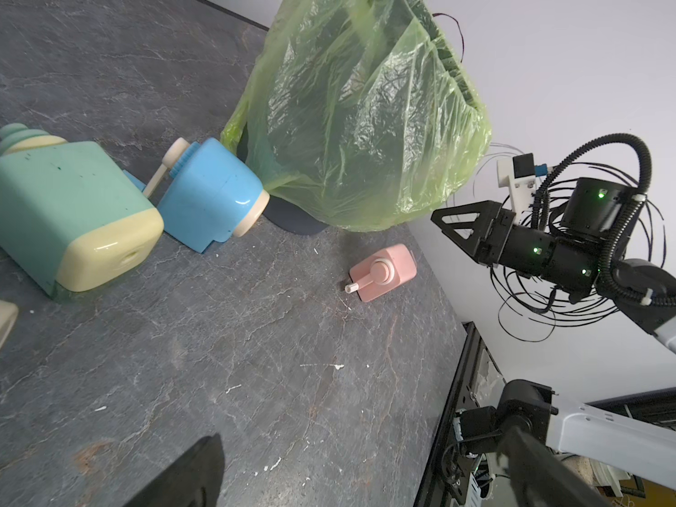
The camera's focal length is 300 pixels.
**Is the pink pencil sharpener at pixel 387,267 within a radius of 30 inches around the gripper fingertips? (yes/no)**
yes

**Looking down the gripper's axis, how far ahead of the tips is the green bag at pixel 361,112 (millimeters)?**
187 millimeters forward.

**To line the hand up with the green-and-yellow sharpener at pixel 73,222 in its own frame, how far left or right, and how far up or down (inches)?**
Move the gripper 6.1 inches to the left and 1.5 inches up.

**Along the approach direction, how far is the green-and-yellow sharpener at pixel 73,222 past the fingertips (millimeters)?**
About 95 millimeters along the axis.

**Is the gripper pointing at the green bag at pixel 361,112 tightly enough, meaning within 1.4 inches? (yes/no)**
no

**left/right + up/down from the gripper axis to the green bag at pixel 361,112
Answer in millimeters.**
The sideways and vertical offset from the gripper's axis to the green bag at pixel 361,112 is 1 millimeter to the left and 87 millimeters up.

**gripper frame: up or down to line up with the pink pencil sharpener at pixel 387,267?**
In the gripper frame, pointing straight at the pink pencil sharpener at pixel 387,267 requires the gripper to move down.

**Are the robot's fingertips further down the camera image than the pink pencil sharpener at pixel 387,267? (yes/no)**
Yes.

